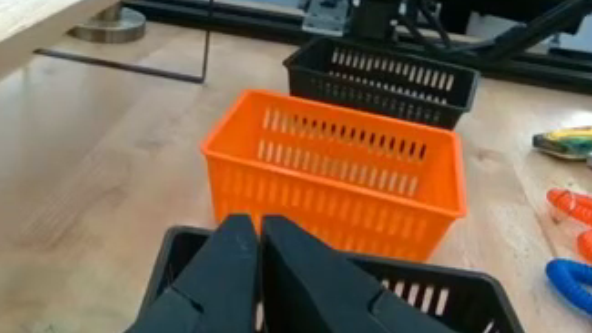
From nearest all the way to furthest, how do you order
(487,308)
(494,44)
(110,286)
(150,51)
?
(487,308), (110,286), (150,51), (494,44)

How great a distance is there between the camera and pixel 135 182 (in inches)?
16.19

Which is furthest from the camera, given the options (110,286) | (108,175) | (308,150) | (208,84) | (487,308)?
(208,84)

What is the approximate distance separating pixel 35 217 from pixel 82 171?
0.06 m

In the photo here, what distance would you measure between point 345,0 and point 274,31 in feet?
0.59

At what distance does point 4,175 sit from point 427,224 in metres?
0.28

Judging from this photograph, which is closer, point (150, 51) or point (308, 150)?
point (308, 150)

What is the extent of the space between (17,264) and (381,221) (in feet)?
0.68

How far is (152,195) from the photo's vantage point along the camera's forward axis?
401 mm

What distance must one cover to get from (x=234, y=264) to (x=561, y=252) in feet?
1.30

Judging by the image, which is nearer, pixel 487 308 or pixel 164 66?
pixel 487 308

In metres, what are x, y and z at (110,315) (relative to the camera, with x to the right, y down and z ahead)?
(-0.097, 0.078, 0.300)

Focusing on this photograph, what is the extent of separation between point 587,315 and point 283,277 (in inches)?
13.39

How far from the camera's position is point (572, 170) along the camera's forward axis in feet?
1.80

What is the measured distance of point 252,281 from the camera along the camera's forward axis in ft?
0.26

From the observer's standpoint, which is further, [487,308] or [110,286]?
[110,286]

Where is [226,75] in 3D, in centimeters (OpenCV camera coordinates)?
(-7.5, -9.7, 62.2)

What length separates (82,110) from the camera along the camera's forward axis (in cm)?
49.8

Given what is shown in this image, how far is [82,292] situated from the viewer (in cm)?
31.1

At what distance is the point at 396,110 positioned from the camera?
50.4cm

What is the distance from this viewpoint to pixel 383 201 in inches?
13.25

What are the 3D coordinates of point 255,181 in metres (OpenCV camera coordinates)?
(-0.025, 0.008, 0.349)

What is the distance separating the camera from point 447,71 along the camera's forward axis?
1.901 ft
